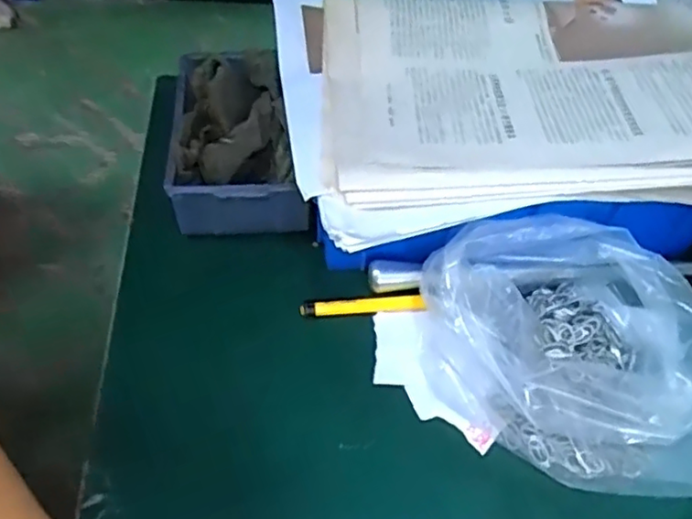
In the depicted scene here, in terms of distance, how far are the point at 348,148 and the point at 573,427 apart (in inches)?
8.17

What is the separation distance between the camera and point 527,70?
0.409m

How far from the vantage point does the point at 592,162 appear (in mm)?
349

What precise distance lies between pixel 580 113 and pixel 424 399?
19.8cm

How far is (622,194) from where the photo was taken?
35.0cm

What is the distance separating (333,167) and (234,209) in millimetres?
101

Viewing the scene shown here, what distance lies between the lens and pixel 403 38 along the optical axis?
1.388 ft

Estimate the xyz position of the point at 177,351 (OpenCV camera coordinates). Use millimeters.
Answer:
(-102, 55, 397)

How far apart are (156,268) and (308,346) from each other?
0.383ft

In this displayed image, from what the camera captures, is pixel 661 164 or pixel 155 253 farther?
pixel 155 253

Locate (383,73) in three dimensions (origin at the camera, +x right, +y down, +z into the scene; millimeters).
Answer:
(24, -121, 406)

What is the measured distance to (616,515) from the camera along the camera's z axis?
35.1 cm

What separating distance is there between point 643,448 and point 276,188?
0.271 meters

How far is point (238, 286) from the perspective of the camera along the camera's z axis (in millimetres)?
430

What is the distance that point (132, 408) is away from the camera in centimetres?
37.6

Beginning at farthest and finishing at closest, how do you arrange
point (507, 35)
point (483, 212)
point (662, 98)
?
point (507, 35)
point (662, 98)
point (483, 212)

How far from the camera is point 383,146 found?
36.3 centimetres

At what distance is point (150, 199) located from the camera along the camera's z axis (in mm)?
451

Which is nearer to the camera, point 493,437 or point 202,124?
point 493,437

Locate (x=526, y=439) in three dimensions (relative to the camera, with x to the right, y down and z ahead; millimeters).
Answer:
(105, 104, 370)

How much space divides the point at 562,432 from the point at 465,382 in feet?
0.204

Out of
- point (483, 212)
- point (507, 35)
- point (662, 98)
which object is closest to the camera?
point (483, 212)

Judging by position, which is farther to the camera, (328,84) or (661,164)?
(328,84)
